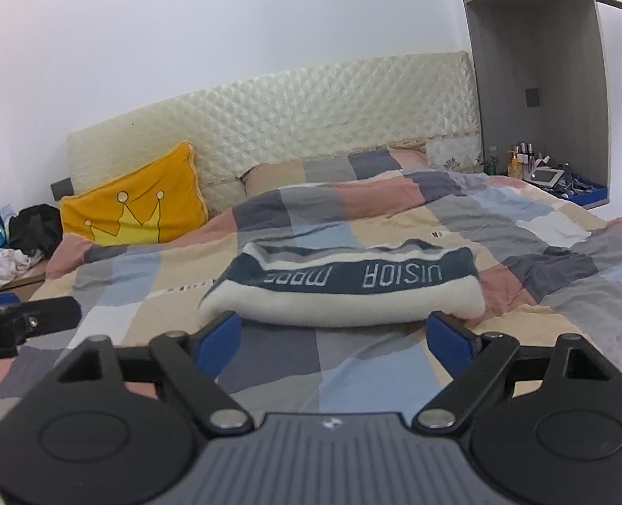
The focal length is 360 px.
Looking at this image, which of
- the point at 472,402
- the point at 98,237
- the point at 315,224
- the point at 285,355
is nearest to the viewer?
the point at 472,402

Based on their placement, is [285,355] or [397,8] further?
[397,8]

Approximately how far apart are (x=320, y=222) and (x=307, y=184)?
15.4 centimetres

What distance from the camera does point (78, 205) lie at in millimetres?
1227

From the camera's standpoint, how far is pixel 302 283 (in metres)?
0.604

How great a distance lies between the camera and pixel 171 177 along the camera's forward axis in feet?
4.030

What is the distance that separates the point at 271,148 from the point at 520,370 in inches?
52.57

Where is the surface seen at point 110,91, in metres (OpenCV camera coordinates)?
(-0.911, -0.696, 1.297)

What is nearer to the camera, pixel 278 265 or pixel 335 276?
pixel 335 276

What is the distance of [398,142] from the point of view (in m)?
1.334

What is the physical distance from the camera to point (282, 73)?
1.254 metres

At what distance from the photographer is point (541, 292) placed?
0.528m

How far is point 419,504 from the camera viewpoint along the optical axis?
0.039m

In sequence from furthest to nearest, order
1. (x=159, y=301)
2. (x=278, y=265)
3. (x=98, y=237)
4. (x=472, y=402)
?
(x=98, y=237)
(x=159, y=301)
(x=278, y=265)
(x=472, y=402)

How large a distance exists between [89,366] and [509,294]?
2.109 feet

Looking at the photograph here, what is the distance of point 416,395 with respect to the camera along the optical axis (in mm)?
412

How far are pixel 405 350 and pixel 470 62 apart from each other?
4.387 ft

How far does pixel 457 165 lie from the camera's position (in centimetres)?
139.0

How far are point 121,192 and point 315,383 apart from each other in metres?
1.128

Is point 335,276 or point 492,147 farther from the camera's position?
point 492,147

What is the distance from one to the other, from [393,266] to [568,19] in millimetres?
1379

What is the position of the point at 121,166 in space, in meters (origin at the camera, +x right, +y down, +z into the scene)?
(-0.792, -0.346, 1.305)

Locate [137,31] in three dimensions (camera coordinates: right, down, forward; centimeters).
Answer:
(-78.3, -94.9, 121.0)
